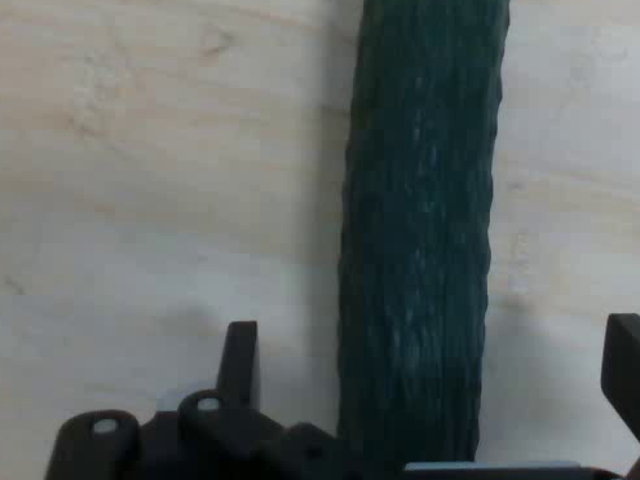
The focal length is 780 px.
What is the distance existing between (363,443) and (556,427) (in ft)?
0.214

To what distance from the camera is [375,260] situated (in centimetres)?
19.0

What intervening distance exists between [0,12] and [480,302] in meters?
0.159

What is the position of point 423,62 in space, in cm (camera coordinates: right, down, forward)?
(2.6, -4.4, 19.6)

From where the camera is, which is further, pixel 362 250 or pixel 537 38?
pixel 537 38

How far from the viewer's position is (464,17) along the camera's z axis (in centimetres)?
19.9

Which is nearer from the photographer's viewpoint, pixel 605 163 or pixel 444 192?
pixel 444 192

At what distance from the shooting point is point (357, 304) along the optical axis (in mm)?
191

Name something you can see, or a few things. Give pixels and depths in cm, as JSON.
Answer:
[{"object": "cucumber", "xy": [420, 241], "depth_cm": 18.8}]

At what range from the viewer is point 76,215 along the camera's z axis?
0.218 m

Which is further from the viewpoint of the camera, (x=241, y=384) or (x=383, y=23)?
(x=383, y=23)

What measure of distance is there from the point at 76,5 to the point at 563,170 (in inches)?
5.92

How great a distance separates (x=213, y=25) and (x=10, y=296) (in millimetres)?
98

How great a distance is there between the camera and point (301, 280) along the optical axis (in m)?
0.221

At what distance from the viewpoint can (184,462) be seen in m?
0.132

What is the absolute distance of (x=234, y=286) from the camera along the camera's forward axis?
0.218m

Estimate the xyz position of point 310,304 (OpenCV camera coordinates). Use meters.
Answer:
(-0.003, 0.018, 0.220)

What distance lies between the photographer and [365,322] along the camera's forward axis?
0.618 feet
